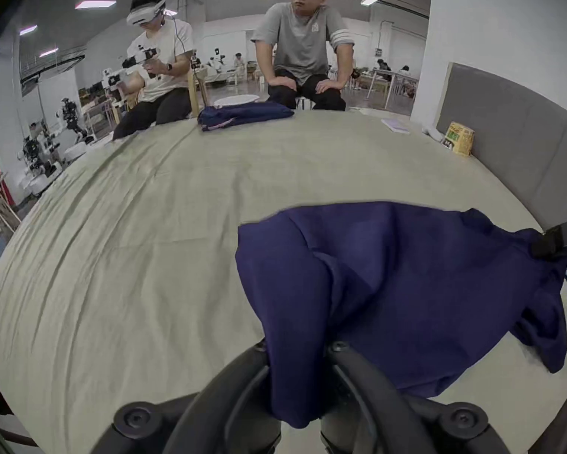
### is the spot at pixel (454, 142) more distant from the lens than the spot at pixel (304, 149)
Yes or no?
Yes

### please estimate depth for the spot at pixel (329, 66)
It's about 103.3 cm away.

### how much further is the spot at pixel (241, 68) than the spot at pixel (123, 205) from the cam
My estimate is 547.2 cm.

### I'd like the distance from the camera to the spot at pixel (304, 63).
It's about 100.6 cm away.

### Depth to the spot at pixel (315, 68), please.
It's 103.7 cm away.

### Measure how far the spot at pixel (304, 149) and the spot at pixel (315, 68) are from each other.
Somewhere around 93.9 cm.

